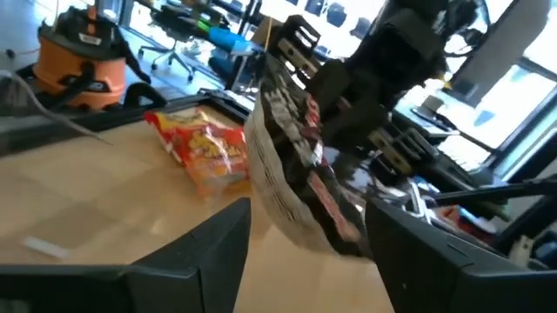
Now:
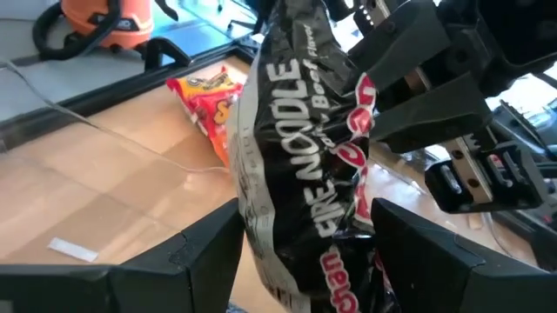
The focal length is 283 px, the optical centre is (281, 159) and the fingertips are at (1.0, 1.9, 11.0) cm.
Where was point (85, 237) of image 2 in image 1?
[58, 237]
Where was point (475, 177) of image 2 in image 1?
[397, 157]
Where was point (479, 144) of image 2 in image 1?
[392, 136]
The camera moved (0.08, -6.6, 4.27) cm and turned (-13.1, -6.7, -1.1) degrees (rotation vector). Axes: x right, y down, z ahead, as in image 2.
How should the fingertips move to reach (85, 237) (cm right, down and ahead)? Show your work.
Same point in image 1: (58, 237)
Lens distortion: small
With the camera's turn undone = (58, 237) rotated by (13.1, 6.7, 1.1) degrees = (113, 164)
Disparity in y = 164 - 237 = -73 px
Pixels from centre = 164 - 159 = 5 px
Depth = (focal length · move down - pixels from centre · move ahead) / disparity = (283 · (-6.6) - 5 · 4.27) / (-73) = (-1867.8 - 21.35) / (-73) = -1889.15 / (-73) = 25.9 cm
Right of the camera ≈ -18.1 cm
Down from the camera ≈ 7.3 cm
From the fingertips = (right, down, depth) - fingertips = (-18.1, 7.3, 25.9) - (1.0, 1.9, 11.0) = (-19.1, 5.4, 14.9) cm
Is that point where the fingertips would close? no
